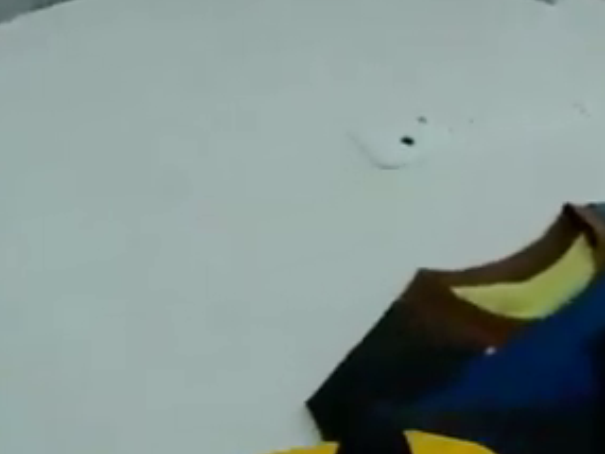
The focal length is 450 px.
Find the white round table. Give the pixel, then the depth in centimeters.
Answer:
(151, 234), 24.0 centimeters

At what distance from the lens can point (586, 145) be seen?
0.32 meters

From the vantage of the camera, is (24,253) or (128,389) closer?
(128,389)

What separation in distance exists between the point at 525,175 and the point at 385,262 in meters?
0.14

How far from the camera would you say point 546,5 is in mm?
677

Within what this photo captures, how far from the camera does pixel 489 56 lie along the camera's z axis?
43.9 cm

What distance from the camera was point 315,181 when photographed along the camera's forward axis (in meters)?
0.27

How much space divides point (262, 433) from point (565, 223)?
0.690 ft

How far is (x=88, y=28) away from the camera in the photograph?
0.50m

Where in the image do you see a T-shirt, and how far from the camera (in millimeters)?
(599, 385), 162 millimeters

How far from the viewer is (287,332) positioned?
0.20 metres

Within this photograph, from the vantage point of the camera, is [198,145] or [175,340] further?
[198,145]

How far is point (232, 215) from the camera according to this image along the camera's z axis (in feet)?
0.82

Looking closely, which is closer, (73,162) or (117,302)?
(117,302)

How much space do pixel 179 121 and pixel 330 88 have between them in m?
0.13

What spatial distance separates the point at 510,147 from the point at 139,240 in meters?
0.26

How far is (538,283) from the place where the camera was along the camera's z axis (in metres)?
0.21

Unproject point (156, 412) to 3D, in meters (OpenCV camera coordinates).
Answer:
(-0.062, 0.075, 0.168)

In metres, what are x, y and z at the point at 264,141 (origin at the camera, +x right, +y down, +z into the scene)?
(-0.027, -0.058, 0.303)
